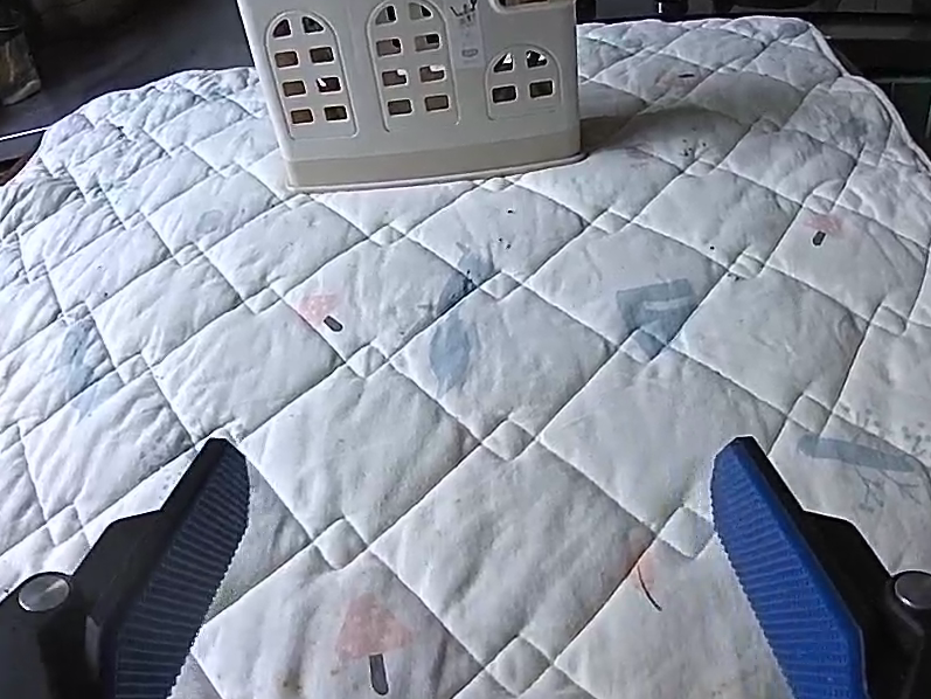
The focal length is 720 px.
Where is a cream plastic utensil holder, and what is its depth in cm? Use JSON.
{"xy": [402, 64], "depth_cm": 39.4}
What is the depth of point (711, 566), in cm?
21.9
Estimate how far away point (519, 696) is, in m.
0.192
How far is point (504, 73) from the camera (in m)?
0.402
